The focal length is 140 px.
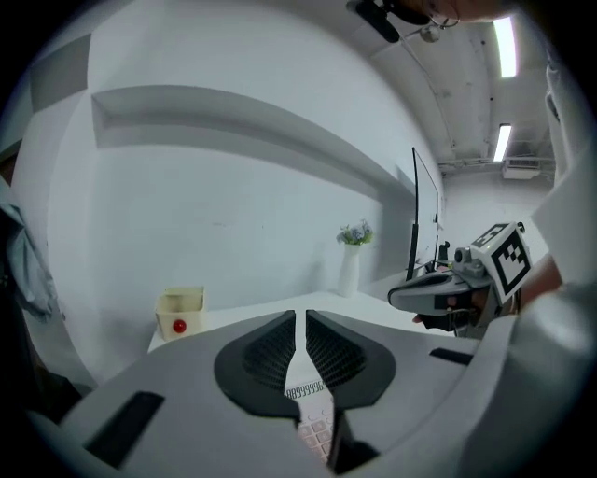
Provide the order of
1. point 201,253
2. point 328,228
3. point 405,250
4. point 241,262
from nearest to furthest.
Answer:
point 201,253 < point 241,262 < point 328,228 < point 405,250

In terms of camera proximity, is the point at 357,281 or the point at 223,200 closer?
the point at 223,200

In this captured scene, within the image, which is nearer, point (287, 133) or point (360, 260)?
point (287, 133)

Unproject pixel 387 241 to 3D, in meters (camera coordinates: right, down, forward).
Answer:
(0.873, 0.032, 1.250)

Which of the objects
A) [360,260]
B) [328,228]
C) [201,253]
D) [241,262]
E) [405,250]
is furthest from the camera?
[405,250]

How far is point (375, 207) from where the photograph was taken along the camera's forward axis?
3.588ft

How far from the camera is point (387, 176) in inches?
37.92

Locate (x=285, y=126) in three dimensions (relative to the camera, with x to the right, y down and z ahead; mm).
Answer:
(-59, -515, 548)

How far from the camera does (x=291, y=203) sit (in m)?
0.674

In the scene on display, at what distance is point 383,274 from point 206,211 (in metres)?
1.501

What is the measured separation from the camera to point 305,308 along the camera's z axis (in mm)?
501

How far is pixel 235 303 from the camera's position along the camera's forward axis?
0.551 m

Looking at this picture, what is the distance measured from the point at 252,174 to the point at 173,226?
0.380 meters

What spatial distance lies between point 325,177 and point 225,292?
30.94 inches

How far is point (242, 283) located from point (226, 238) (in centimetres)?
20.4

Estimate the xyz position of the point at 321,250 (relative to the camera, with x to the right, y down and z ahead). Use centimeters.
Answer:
(12.9, 7.2, 79.0)

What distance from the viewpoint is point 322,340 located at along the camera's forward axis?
8.0 centimetres

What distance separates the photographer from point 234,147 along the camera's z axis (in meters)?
0.515

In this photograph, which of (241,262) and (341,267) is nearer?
(241,262)

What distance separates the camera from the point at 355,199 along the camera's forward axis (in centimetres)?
94.3

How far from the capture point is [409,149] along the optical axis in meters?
1.233

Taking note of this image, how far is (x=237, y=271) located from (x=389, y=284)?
153.8cm

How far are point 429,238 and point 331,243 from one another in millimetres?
1196
